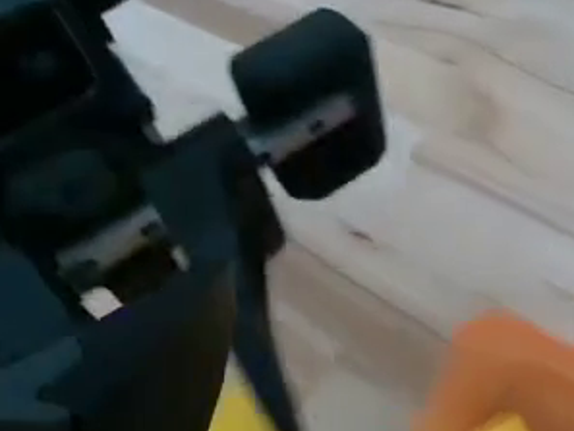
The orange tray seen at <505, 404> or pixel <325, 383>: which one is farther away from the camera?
Pixel <325, 383> is deeper.

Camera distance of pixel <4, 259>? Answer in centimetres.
About 16.8 cm from the camera.

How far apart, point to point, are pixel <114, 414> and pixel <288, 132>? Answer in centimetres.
13.8 cm or so.

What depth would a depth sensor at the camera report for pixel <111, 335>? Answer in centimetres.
Looks like 7.9 cm.

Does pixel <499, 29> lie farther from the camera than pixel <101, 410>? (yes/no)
Yes

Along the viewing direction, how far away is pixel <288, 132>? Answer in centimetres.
About 19.7 cm.

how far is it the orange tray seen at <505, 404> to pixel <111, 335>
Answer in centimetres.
Approximately 26.2 cm.

